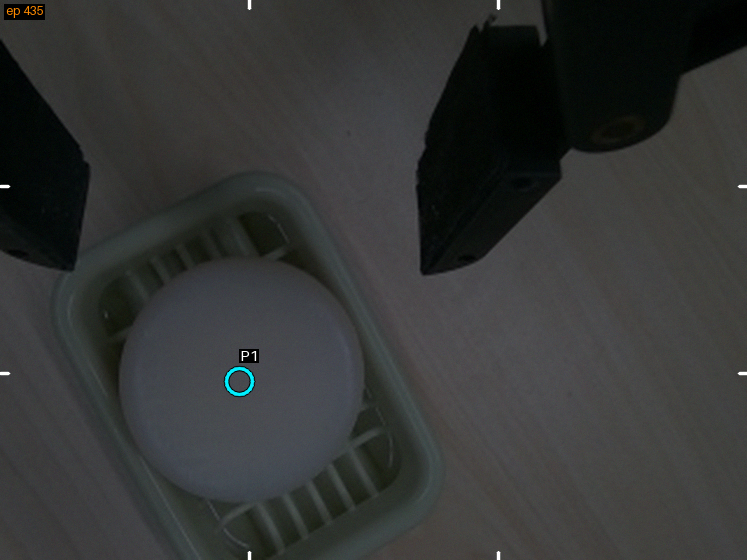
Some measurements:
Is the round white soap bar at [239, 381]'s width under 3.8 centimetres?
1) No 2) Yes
1
